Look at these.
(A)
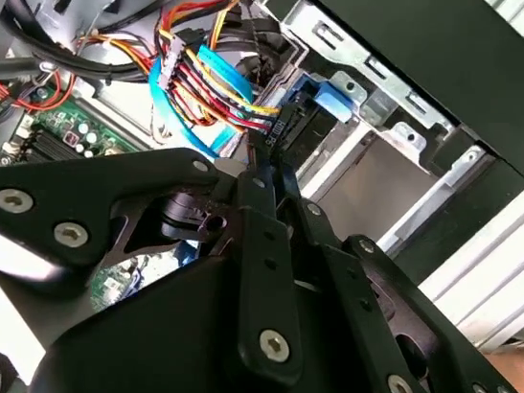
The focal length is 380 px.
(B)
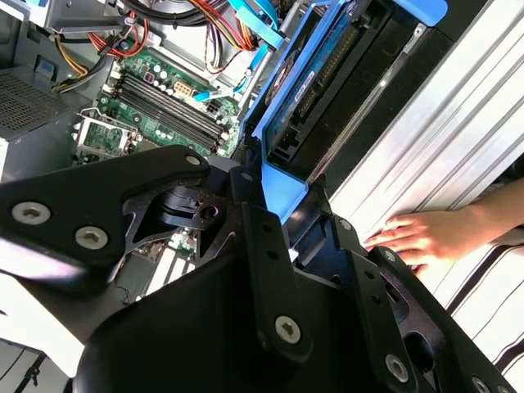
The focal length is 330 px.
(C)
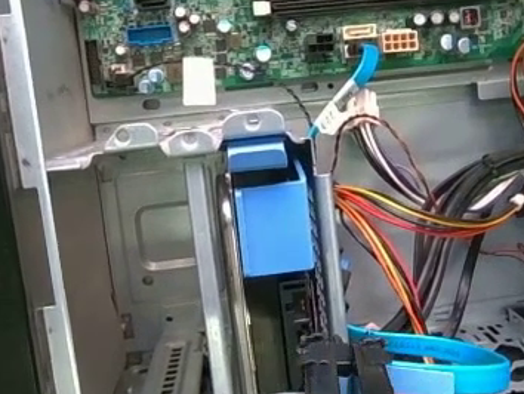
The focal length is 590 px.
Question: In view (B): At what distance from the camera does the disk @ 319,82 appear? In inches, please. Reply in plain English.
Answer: Around 5.4 in.

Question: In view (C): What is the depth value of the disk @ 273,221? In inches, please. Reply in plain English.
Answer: It's about 6.9 in away.

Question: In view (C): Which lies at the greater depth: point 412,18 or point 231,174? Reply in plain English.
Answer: Point 412,18 is further away.

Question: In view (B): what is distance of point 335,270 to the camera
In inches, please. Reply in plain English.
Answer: About 4.1 in from the camera.

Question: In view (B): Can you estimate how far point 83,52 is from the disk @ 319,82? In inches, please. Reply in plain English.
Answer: Roughly 14.1 in in a straight line.

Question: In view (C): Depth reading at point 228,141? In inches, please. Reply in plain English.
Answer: Roughly 6.8 in.

